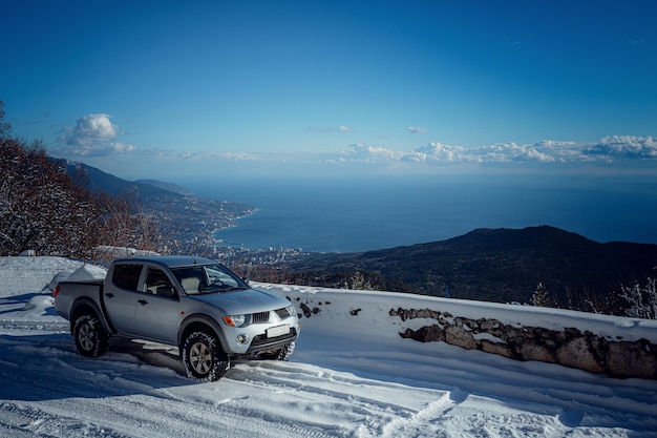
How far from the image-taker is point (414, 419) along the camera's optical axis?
4730mm

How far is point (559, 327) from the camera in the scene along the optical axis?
5.98m

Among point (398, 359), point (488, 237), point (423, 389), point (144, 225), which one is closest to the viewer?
point (423, 389)

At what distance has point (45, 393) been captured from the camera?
18.2 feet

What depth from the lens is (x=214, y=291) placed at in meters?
6.57

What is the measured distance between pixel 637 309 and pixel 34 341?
18196mm

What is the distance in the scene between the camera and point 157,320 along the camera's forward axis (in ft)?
20.9

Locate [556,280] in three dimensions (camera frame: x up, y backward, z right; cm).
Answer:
(-606, -4353, 2232)

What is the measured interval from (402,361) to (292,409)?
2293 millimetres

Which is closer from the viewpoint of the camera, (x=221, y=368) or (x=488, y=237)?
(x=221, y=368)

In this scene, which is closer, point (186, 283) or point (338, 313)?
point (186, 283)

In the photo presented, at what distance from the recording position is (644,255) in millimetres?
46219

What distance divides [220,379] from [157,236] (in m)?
15.8

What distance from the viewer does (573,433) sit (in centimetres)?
441

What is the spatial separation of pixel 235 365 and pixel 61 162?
35729 millimetres

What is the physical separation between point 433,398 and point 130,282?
15.4 ft

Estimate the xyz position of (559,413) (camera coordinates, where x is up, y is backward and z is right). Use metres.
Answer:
(-2.13, -4.89, 2.54)

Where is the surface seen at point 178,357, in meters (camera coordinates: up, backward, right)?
(-2.15, -6.91, -2.32)

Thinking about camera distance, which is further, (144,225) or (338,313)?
(144,225)

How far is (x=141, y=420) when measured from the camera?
4.75 metres

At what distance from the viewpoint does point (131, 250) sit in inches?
793

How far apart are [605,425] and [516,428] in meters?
0.94

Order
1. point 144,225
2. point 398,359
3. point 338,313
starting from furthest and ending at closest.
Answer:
point 144,225 > point 338,313 > point 398,359
